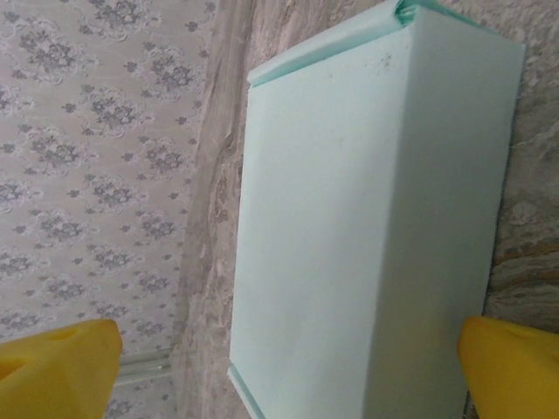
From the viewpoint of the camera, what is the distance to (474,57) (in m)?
0.082

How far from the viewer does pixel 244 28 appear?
0.287 meters

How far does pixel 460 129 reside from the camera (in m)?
0.084

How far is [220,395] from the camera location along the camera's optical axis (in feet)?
1.136

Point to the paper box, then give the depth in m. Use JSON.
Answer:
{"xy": [367, 227], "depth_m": 0.085}

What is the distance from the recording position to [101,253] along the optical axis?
0.515 m

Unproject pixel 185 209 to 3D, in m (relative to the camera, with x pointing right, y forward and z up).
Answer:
(-0.152, 0.530, 0.000)

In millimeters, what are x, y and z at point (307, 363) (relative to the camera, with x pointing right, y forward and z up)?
(8, 110, -49)

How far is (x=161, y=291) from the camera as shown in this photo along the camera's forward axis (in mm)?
597

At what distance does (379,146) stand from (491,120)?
0.033 metres

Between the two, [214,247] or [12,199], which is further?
[12,199]

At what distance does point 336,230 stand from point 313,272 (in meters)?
0.018

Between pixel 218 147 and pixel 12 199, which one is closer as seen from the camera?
pixel 218 147

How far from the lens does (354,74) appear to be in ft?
0.296

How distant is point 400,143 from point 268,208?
0.226 feet

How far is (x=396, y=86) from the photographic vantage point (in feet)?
0.254

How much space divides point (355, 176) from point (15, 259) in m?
0.550
